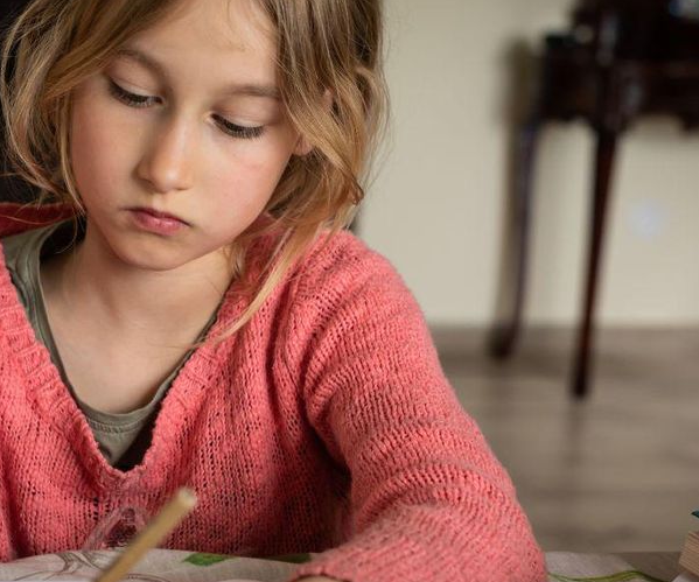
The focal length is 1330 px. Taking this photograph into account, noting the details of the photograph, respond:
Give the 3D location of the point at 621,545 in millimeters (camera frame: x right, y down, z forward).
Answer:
(472, 443, 2324)

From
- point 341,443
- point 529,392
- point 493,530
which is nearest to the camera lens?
point 493,530

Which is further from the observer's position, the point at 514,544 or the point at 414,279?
the point at 414,279

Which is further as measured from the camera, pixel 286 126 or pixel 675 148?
pixel 675 148

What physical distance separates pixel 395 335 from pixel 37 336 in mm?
304

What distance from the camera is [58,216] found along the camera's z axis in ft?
3.81

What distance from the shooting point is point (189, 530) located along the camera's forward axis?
1.03 m

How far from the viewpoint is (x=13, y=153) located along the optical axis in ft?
3.51

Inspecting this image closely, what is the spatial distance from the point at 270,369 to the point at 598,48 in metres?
2.69

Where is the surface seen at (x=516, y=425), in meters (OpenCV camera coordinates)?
(0.37, 0.30, 2.97)

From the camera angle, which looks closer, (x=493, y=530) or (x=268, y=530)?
(x=493, y=530)

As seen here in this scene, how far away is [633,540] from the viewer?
2.35 meters

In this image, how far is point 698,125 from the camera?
3.40m

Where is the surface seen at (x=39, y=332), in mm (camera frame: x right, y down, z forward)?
(-254, 34, 1072)

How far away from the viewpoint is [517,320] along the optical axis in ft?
11.8

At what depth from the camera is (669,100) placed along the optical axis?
10.9 feet

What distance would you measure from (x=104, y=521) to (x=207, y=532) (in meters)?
0.10

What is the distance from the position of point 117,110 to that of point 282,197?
8.6 inches

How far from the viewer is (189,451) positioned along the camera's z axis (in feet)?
3.39

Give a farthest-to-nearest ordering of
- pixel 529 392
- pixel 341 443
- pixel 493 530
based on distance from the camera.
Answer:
pixel 529 392 → pixel 341 443 → pixel 493 530

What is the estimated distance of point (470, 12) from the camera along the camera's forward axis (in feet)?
11.7

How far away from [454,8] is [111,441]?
2.68m

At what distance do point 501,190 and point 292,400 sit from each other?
2.74 m
